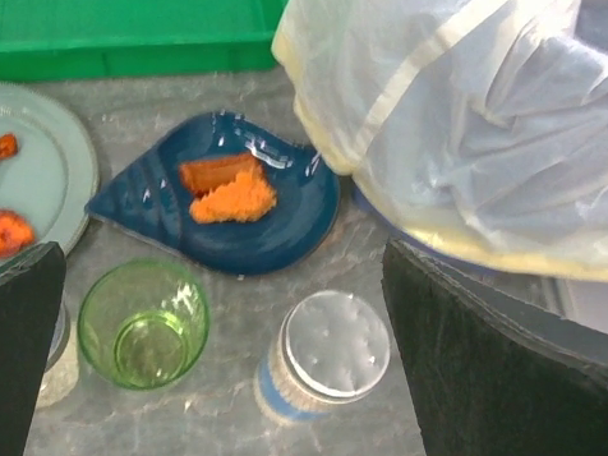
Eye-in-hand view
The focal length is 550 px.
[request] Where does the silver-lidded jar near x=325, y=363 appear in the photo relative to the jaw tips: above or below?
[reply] In the photo, the silver-lidded jar near x=325, y=363 is below the jaw tips.
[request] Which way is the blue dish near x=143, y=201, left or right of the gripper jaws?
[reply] Left, judging by the image.
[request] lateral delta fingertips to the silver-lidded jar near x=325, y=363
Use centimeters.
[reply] Roughly 5 centimetres right for the silver-lidded jar near x=325, y=363.
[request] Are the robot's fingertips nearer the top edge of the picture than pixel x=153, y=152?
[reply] No.
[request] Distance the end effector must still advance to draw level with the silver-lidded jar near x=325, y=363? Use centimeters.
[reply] 3 centimetres or so.
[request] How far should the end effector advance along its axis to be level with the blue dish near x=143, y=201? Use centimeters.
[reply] Close to 21 centimetres.
